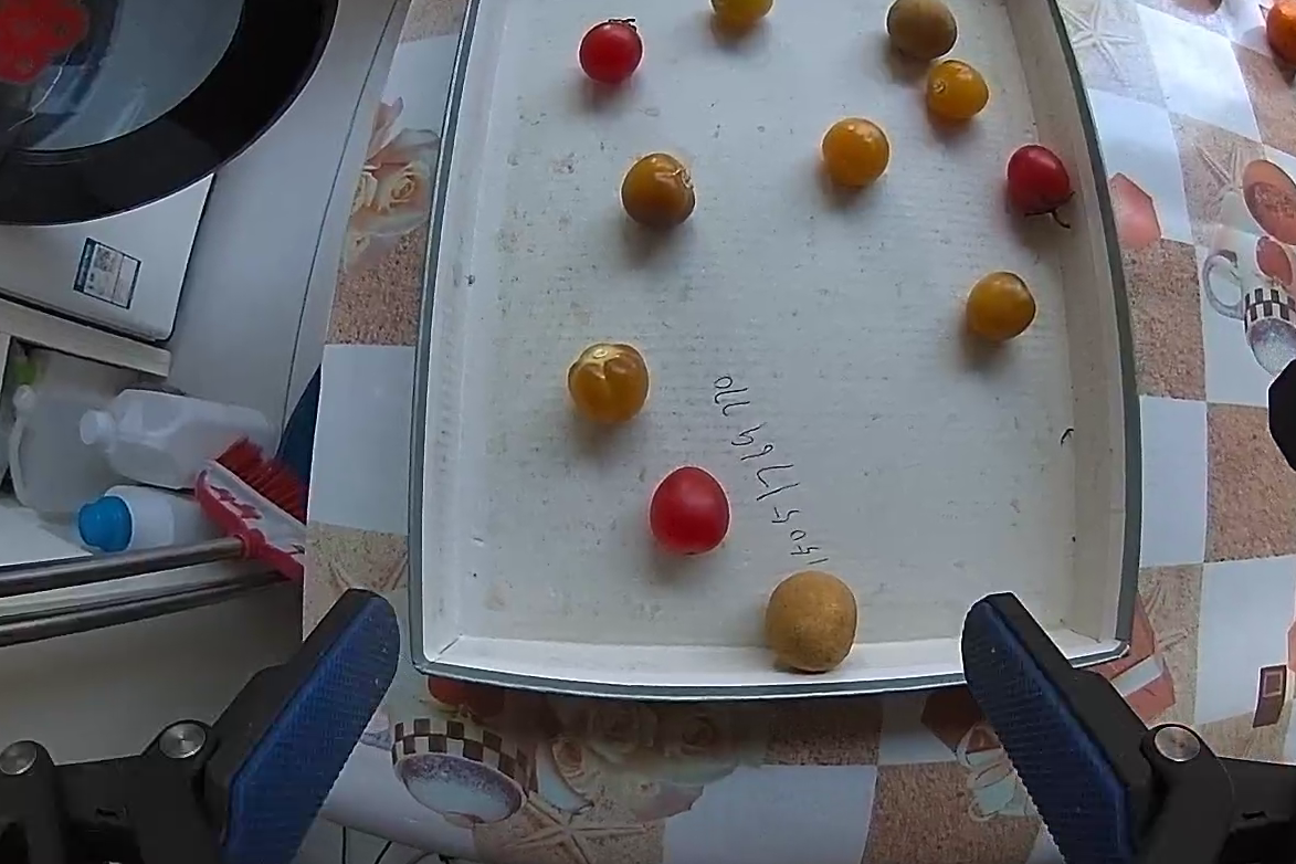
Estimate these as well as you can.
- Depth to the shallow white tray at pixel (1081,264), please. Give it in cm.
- approx. 19.7 centimetres
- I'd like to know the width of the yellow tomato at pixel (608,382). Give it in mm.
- approx. 23 millimetres
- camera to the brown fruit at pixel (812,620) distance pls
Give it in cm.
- approx. 17.1 centimetres
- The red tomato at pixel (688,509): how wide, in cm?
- approx. 2.2 centimetres
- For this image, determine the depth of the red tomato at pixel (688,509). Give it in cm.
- approx. 18.3 centimetres
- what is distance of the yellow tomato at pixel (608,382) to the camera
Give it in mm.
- approx. 186 millimetres
